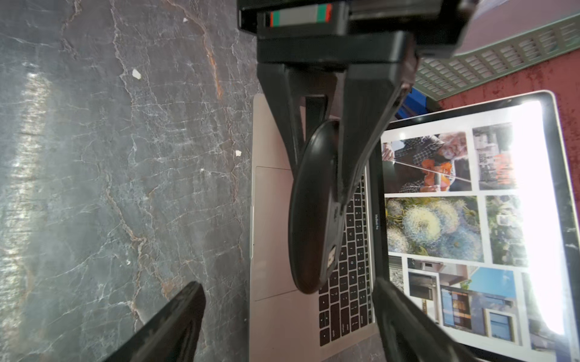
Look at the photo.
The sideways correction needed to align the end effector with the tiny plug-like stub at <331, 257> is 2.9 cm right.
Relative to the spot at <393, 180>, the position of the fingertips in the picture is lower.
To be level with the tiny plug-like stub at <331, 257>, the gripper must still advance 3.7 cm.
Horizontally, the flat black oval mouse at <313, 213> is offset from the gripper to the right.
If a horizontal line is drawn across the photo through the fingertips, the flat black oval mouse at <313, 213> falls above it.
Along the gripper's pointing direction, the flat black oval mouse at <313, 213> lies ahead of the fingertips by 3.3 cm.
